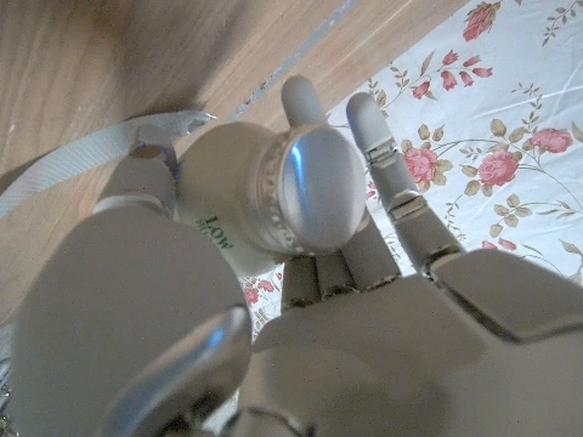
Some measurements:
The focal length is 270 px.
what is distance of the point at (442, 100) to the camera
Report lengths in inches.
Roughly 17.0 in from the viewpoint.
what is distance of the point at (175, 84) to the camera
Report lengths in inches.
Roughly 8.0 in from the viewpoint.
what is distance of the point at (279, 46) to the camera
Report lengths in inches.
Roughly 9.6 in from the viewpoint.
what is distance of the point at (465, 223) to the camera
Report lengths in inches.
Roughly 18.0 in from the viewpoint.
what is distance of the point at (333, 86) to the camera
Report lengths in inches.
Roughly 16.4 in from the viewpoint.
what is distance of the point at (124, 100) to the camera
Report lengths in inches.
Roughly 7.3 in from the viewpoint.
